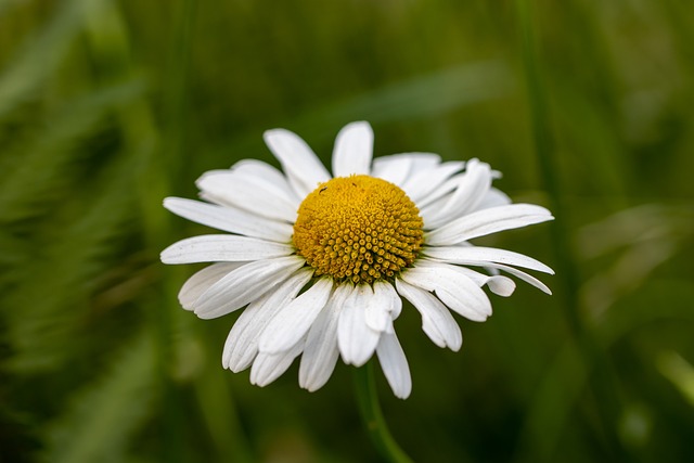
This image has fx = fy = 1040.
how long the white daisy petal at pixel column 222, row 249 is, in mm? Digits only.
16
If you measured the daisy flower at pixel column 344, row 255 with a tape, what would you get along its longest side, in mm? Digits only.
48
